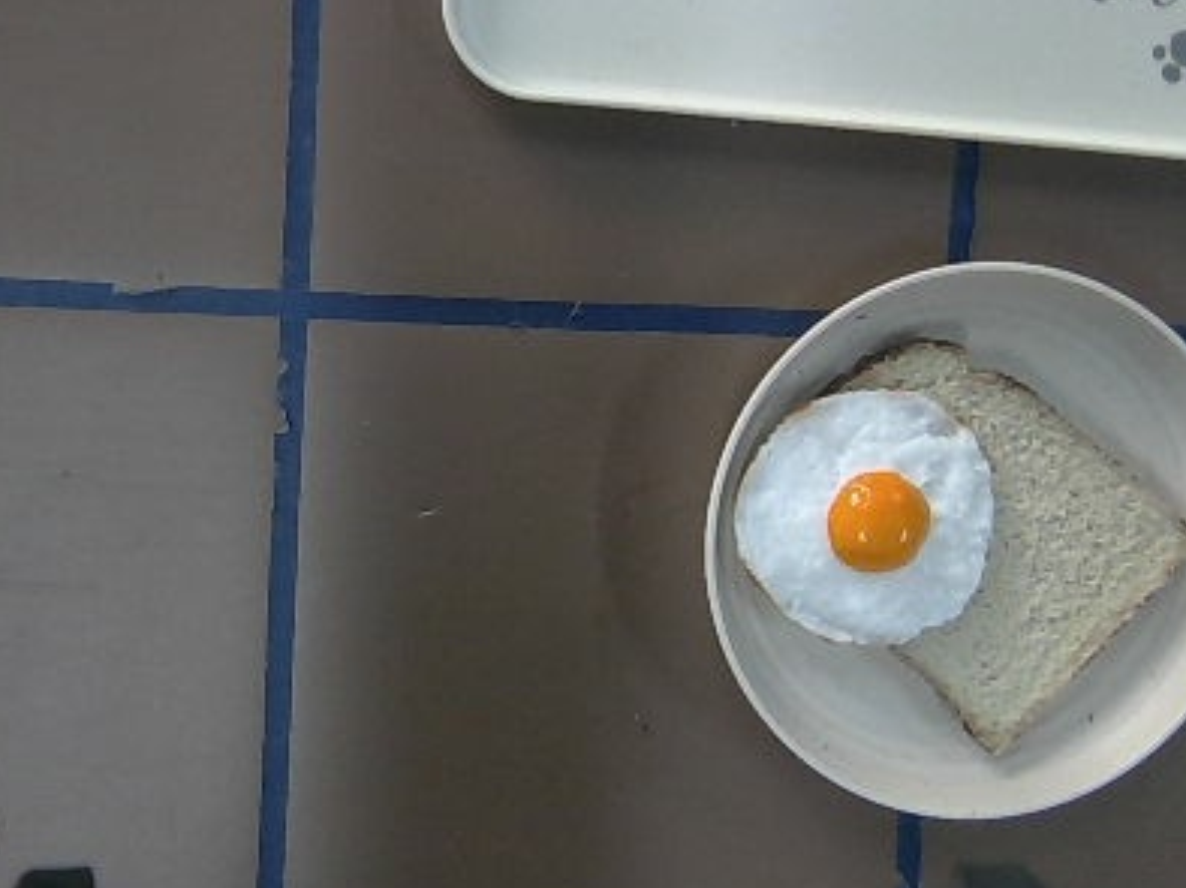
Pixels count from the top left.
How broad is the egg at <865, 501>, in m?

Roughly 0.090 m.

